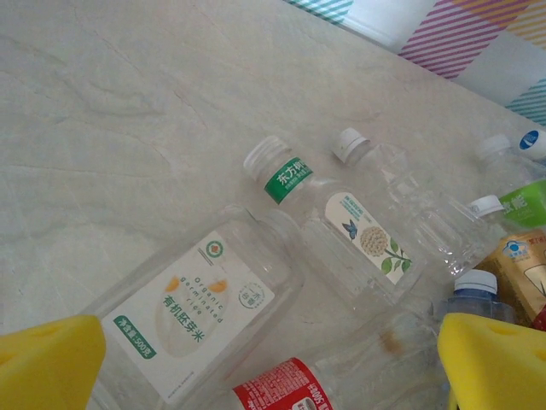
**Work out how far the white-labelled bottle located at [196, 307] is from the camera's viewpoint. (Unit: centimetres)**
Roughly 20.3 cm

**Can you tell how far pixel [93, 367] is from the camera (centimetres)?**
Roughly 8.8 cm

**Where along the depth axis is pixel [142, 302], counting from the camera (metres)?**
Roughly 0.194 m

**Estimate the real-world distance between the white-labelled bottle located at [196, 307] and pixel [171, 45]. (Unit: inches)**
Roughly 10.9 in

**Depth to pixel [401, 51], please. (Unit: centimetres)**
Roughly 44.8 cm

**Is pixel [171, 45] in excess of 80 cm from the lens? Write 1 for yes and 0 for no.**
0

